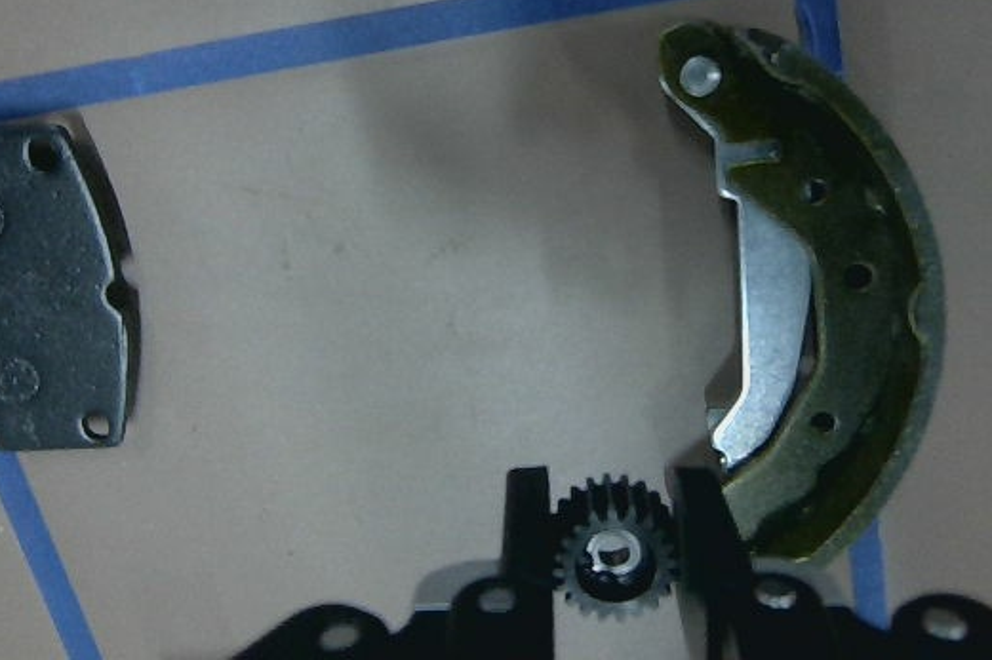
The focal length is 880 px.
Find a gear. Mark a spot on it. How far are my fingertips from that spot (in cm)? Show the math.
Where the fingertips would meet: pixel (610, 523), depth ≈ 16.0 cm
Gear: pixel (602, 579), depth ≈ 12.2 cm
Ahead = object depth − fingertip depth = 12.2 − 16.0 = -3.8 cm
Right of the fingertips ≈ -0.4 cm
Down from the fingertips ≈ -0.6 cm
Straight-line distance = √(ahead² + right² + down²) = √((-3.8)² + (-0.4)² + (-0.6)²) = 3.9 cm
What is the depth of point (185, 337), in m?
0.24
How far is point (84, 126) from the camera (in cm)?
22.6
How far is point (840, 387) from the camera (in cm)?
23.4
